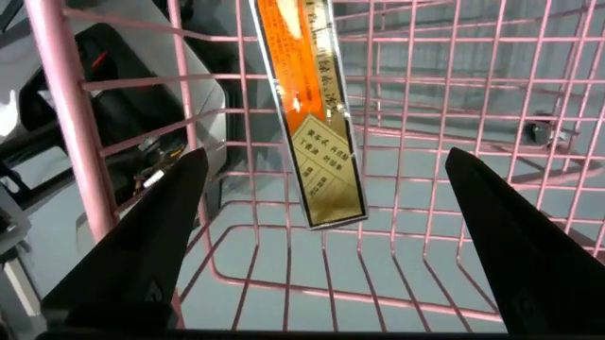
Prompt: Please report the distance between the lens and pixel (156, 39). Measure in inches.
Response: The camera is 22.5 in from pixel (156, 39).

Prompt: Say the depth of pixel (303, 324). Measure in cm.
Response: Approximately 111.2 cm.

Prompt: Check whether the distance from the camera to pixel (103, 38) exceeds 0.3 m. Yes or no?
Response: Yes.

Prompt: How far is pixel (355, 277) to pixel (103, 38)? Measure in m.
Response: 0.895 m

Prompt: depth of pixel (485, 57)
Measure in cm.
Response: 71.0 cm, roughly.

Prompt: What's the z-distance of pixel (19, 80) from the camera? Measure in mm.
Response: Close to 672 mm.

